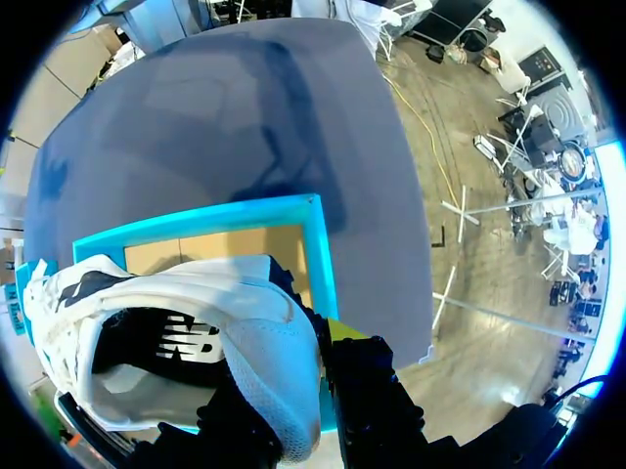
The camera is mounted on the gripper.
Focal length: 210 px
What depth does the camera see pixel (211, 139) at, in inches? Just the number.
12.5
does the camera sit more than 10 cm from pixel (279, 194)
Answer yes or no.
yes
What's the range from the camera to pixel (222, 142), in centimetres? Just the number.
31.9
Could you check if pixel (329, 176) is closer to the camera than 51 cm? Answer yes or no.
yes
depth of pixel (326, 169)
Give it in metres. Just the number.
0.339
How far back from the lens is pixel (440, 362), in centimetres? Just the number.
121.5
